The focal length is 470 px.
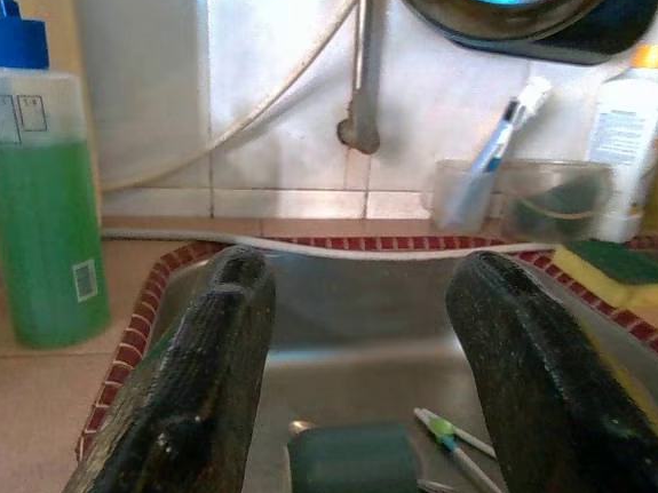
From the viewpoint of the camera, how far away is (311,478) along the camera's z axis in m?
0.342

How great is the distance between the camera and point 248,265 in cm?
9.4

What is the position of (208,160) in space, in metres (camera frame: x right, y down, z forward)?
(-0.137, -0.099, 0.528)

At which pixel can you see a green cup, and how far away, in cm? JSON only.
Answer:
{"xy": [355, 470], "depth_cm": 34.0}

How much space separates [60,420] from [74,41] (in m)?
0.313

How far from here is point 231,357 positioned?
68mm

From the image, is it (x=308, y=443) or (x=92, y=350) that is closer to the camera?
(x=92, y=350)

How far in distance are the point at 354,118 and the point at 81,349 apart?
323mm

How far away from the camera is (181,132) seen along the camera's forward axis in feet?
1.674

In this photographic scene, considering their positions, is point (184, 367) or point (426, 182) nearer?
point (184, 367)

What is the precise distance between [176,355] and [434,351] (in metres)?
0.533

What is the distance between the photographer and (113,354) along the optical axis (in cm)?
30.5

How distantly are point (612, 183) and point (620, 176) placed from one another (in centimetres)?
1.1

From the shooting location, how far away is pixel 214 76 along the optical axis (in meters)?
0.495

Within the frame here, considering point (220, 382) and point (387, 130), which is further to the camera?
point (387, 130)

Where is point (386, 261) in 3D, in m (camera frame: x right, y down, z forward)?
(0.063, 0.016, 0.514)

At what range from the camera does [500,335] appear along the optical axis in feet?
0.270

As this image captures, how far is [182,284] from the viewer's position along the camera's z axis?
443mm
